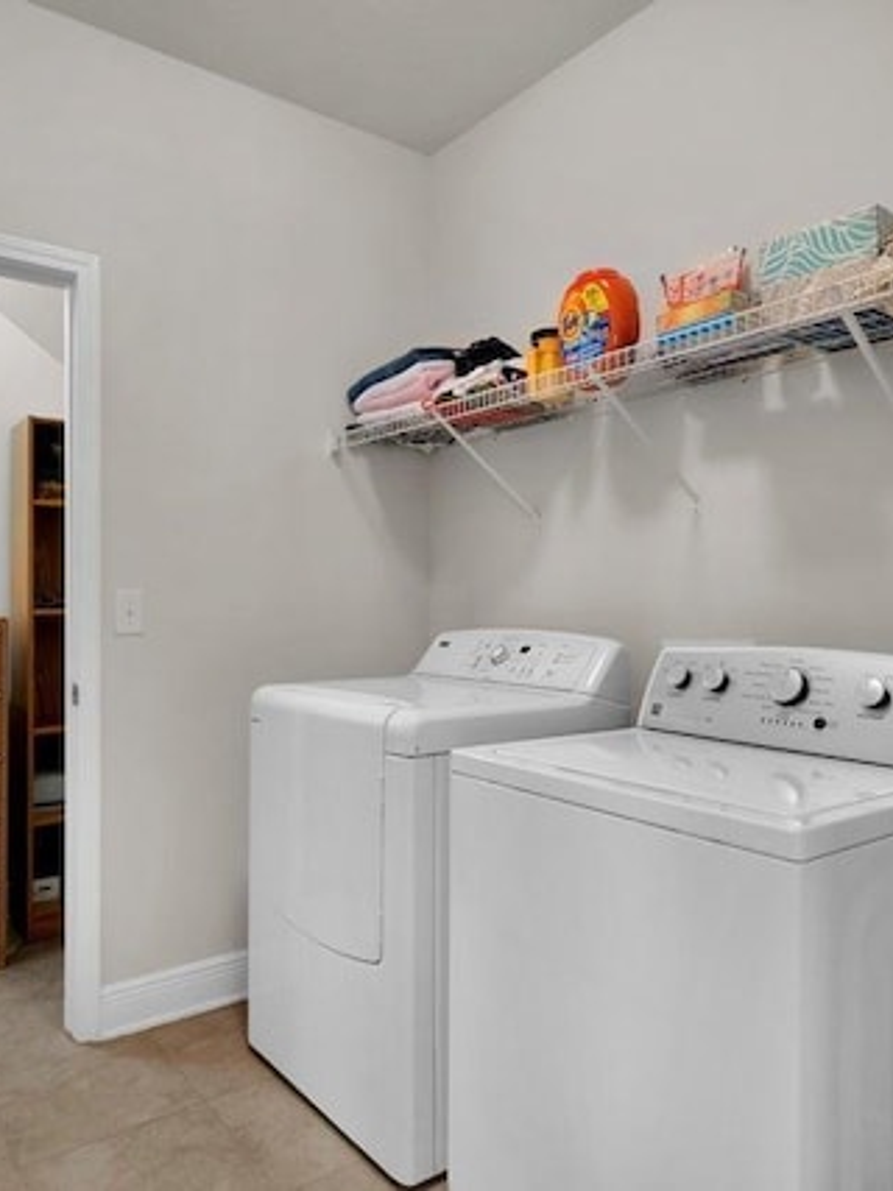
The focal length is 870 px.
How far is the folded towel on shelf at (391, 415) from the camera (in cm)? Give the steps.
Edges: (349, 425), (424, 408)
Physical size ~ 21.4 cm
Size in the image = sqrt((424 - 349)**2 + (425 - 408)**2) = 77 px
Depth = focal length * physical size / size in the image = 870 * 21.4 / 77 = 241.8 cm
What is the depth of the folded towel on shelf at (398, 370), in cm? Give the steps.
Edges: (345, 397), (456, 350)
Physical size ~ 34.1 cm
Size in the image = sqrt((456 - 345)**2 + (397 - 350)**2) = 121 px
Depth = focal length * physical size / size in the image = 870 * 34.1 / 121 = 245.2 cm
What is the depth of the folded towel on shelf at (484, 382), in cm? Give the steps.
Edges: (434, 394), (525, 365)
Physical size ~ 23.7 cm
Size in the image = sqrt((525 - 434)**2 + (394 - 365)**2) = 96 px
Depth = focal length * physical size / size in the image = 870 * 23.7 / 96 = 214.8 cm
